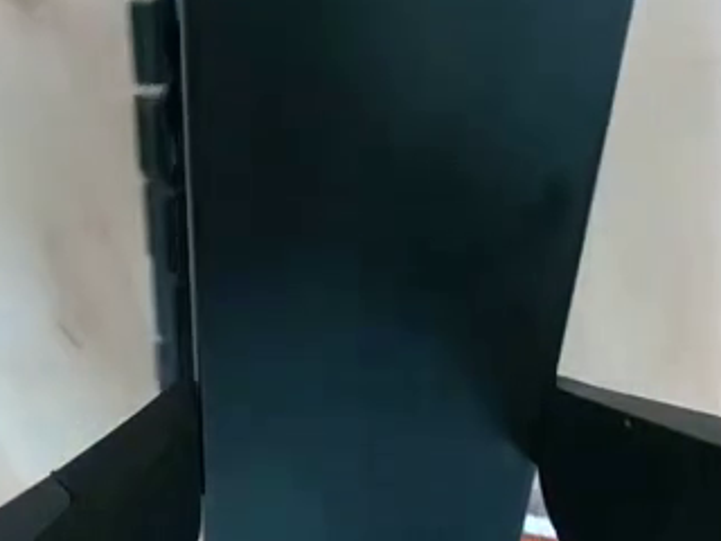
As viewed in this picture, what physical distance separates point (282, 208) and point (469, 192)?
0.022 meters

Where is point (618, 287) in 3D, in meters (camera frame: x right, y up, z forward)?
(0.060, -0.004, 0.179)

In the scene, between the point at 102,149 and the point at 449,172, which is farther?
the point at 102,149

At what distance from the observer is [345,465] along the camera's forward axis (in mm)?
100

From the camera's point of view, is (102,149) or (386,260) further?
(102,149)

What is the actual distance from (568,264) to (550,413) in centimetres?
2.1

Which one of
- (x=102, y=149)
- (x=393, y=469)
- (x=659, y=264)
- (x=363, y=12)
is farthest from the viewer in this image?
(x=659, y=264)

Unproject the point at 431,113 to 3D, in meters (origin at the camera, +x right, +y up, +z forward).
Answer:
(0.008, 0.017, 0.083)

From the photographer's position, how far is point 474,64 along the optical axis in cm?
8.1

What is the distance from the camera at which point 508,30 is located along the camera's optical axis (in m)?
0.080

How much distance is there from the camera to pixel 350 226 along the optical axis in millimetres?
86

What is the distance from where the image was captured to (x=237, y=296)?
88 mm

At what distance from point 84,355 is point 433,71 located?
0.392ft

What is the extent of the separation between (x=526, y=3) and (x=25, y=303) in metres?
0.128

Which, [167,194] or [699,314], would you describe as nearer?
[167,194]

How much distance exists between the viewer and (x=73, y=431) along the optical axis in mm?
172

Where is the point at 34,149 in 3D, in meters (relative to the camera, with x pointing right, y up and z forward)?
(-0.069, 0.026, 0.149)

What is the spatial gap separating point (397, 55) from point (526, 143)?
0.018 m

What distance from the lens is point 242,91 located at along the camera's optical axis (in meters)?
0.078

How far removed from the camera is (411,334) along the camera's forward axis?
93mm

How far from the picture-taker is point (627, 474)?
84 mm

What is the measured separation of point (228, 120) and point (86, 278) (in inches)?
3.74

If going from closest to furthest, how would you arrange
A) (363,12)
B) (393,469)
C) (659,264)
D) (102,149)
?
(363,12) → (393,469) → (102,149) → (659,264)
